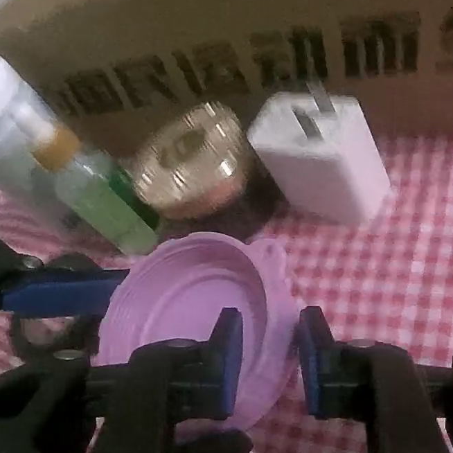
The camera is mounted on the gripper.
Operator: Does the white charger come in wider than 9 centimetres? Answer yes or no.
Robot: No.
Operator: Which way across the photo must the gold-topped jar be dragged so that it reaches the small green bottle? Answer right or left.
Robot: Left.
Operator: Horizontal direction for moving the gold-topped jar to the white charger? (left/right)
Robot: Right.
